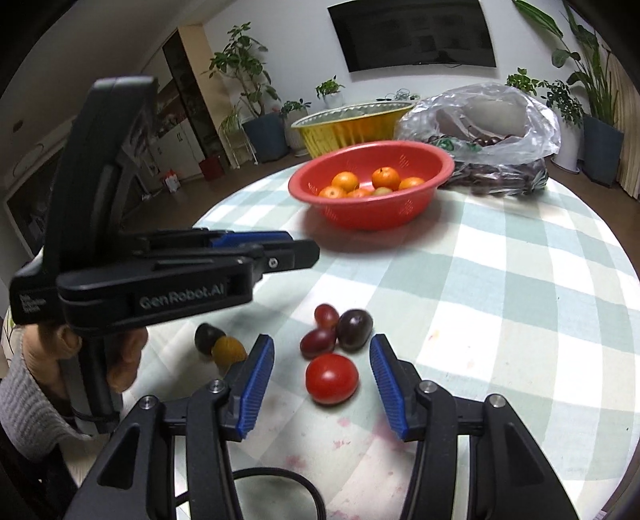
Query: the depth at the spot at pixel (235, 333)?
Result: Its depth is about 0.206 metres.
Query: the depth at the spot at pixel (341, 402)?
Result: Its depth is about 0.141 metres.
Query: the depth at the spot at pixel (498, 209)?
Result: Its depth is about 0.233 metres.
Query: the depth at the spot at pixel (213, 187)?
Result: Its depth is about 2.487 metres.
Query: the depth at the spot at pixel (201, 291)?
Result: Its depth is about 0.082 metres.
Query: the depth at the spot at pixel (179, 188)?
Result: Its depth is about 3.346 metres.
